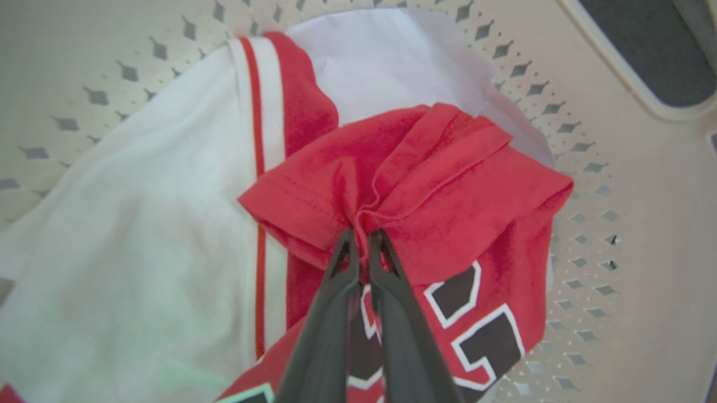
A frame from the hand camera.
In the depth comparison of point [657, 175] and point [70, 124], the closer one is point [70, 124].
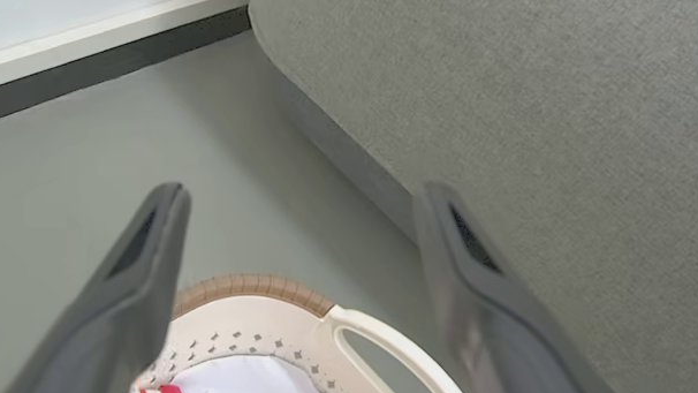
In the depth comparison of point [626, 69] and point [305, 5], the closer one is point [626, 69].
